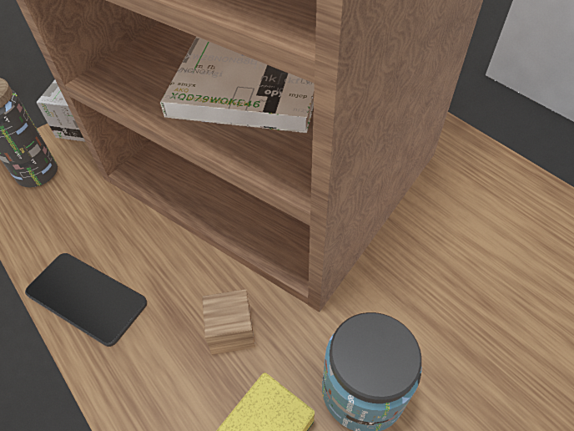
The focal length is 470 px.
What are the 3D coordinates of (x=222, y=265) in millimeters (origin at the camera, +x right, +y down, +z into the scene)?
(-82, 63, 593)

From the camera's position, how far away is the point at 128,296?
0.558 metres

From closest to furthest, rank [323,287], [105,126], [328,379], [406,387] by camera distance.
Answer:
[406,387], [328,379], [323,287], [105,126]

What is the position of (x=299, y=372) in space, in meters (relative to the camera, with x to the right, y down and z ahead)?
(0.014, 0.170, 0.506)

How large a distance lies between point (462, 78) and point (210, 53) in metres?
1.739

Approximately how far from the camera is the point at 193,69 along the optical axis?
0.524m

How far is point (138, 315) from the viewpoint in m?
0.548

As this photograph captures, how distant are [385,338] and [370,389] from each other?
0.048 meters

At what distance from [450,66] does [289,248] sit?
280mm

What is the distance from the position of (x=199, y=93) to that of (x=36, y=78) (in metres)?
1.975

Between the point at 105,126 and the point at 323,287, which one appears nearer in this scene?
the point at 323,287

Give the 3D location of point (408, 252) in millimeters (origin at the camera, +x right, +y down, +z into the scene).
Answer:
(154, 47, 599)

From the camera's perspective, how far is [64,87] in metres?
0.551

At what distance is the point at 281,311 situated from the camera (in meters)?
0.551

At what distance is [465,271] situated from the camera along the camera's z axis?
0.580 m

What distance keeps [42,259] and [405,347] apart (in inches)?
18.47

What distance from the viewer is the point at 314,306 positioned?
547 mm

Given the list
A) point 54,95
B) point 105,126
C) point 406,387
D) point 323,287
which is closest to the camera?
point 406,387

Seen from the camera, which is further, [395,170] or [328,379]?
[395,170]

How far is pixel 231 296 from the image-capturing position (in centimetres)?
50.9

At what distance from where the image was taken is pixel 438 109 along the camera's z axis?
58.6cm

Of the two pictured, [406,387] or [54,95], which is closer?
[406,387]

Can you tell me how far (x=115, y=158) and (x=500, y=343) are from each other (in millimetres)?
551
